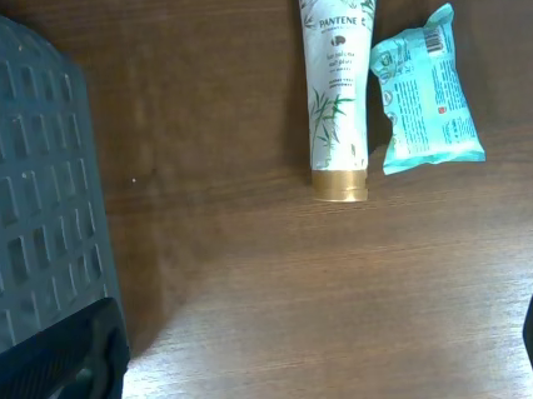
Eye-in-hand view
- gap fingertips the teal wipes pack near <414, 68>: 0.274 m.
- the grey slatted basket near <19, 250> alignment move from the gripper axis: 0.187 m left, then 0.076 m down.
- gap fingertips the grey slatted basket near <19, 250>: 0.238 m.
